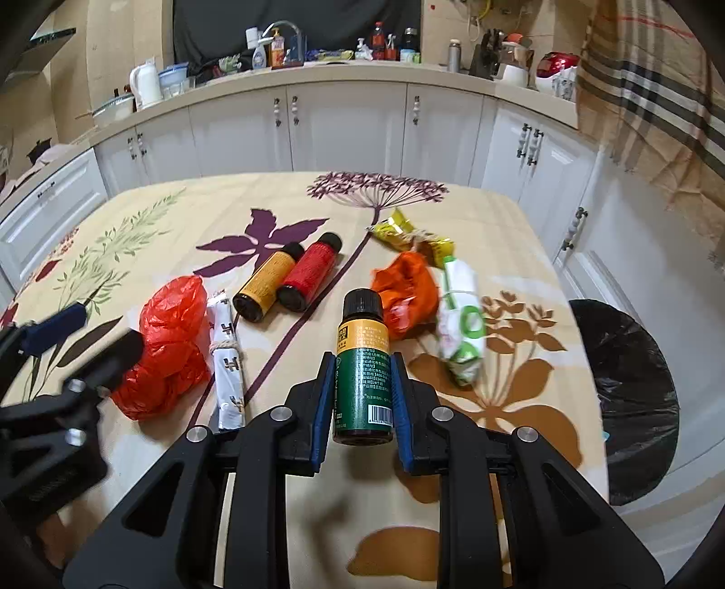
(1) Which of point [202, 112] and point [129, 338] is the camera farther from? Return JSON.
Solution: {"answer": "point [202, 112]"}
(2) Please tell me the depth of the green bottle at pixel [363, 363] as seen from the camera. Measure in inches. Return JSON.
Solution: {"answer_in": 4.2}
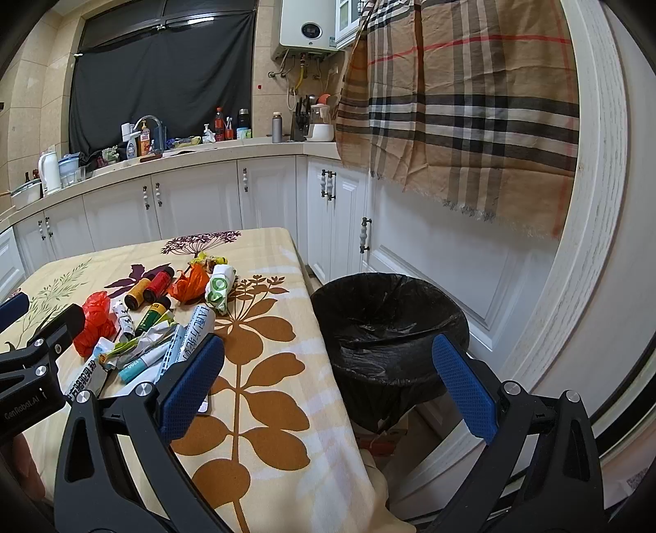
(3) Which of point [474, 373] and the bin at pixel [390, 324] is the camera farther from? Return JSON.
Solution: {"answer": "bin at pixel [390, 324]"}
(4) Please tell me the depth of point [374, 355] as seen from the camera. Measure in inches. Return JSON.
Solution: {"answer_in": 17.1}
